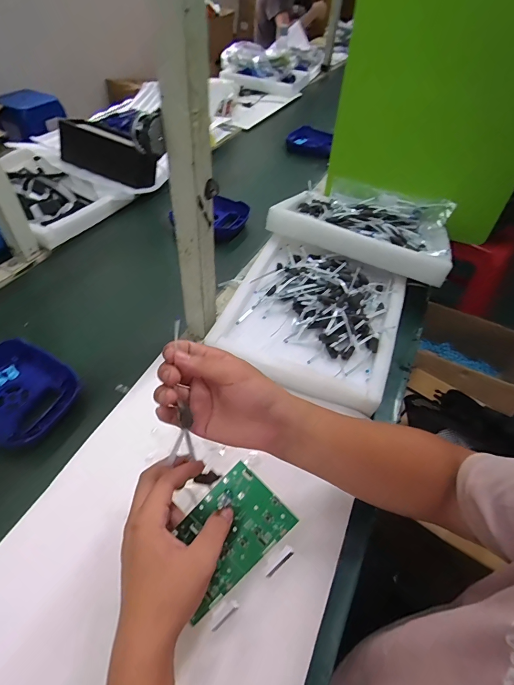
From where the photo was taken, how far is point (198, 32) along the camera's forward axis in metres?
0.358

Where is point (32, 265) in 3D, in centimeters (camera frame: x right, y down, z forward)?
(-48.1, -16.5, 77.6)

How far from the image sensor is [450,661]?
287 millimetres

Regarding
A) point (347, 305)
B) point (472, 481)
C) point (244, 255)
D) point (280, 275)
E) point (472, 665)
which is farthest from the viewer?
point (244, 255)

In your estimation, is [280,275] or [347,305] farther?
[280,275]

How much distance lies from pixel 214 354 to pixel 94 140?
0.767 m

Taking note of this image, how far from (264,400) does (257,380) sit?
0.068ft

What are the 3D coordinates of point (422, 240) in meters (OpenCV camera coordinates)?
(0.356, -0.218, 0.797)

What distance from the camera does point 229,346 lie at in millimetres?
585

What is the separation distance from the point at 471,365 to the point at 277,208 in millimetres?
1215

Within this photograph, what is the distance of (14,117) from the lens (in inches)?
74.33

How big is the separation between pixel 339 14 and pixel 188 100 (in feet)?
6.004

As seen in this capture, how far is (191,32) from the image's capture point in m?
0.348

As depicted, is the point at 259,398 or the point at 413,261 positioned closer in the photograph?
the point at 259,398

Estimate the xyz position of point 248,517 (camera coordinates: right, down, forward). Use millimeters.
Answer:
(-8, 171, 353)

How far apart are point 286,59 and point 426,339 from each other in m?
1.330

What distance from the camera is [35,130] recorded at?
1.922 m

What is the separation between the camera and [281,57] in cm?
159.7

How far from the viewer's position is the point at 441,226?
31.84 inches

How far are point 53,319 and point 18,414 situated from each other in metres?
0.315

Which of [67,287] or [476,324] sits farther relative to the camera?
[476,324]

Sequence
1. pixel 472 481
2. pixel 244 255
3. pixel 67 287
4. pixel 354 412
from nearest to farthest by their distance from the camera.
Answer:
1. pixel 472 481
2. pixel 354 412
3. pixel 67 287
4. pixel 244 255

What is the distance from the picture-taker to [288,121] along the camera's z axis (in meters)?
1.448
